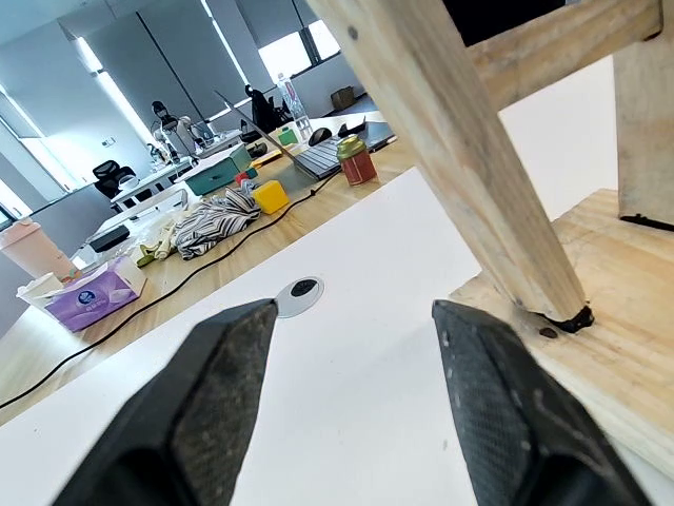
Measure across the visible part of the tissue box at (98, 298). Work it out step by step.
Physical size ≈ 7.4 cm
Endpoints: (85, 275), (107, 314)
Size in pixels = √((107 − 85)² + (314 − 275)²) = 45 px
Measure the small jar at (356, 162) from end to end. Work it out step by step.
Physical size ≈ 7.6 cm
Endpoints: (346, 138), (365, 181)
Size in pixels = √((365 − 346)² + (181 − 138)²) = 47 px
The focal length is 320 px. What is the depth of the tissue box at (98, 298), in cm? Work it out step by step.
Depth = focal length × physical size / size in pixels = 320 × 7.4 / 45 = 52.6 cm
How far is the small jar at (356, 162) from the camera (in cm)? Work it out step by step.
Depth = focal length × physical size / size in pixels = 320 × 7.6 / 47 = 51.7 cm
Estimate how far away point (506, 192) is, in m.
0.117
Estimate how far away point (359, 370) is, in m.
0.222
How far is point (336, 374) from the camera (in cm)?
22.8
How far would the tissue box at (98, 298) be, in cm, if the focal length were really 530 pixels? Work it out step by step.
Depth = focal length × physical size / size in pixels = 530 × 7.4 / 45 = 87.2 cm
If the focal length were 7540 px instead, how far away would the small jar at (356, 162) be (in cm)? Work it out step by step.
Depth = focal length × physical size / size in pixels = 7540 × 7.6 / 47 = 1219.2 cm
